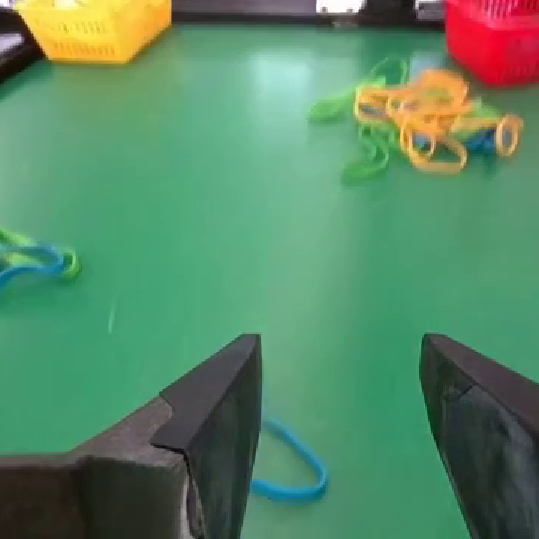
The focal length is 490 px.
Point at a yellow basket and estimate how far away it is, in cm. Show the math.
Location: (98, 32)
Opposite edges: (30, 31), (162, 31)
Apparent span = 162 − 30 = 132 px
Actual span ≈ 13.5 cm
Distance = focal length × actual span ÷ apparent span = 490 × 13.5 ÷ 132 = 50.1 cm
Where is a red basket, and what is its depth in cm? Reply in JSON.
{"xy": [520, 42], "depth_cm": 39.7}
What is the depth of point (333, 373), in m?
0.219
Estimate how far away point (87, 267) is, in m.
0.276
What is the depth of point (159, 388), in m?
0.217
